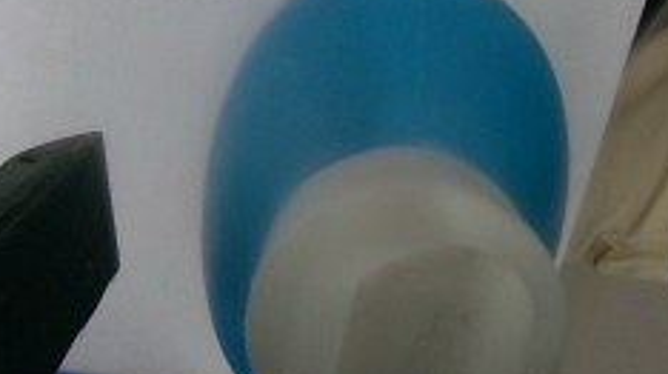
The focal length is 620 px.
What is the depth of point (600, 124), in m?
0.252
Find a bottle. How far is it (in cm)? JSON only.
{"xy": [386, 181], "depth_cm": 6.2}
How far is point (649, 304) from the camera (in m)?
1.002
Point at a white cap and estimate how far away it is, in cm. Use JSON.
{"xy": [409, 304], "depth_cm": 5.2}
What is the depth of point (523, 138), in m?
0.080
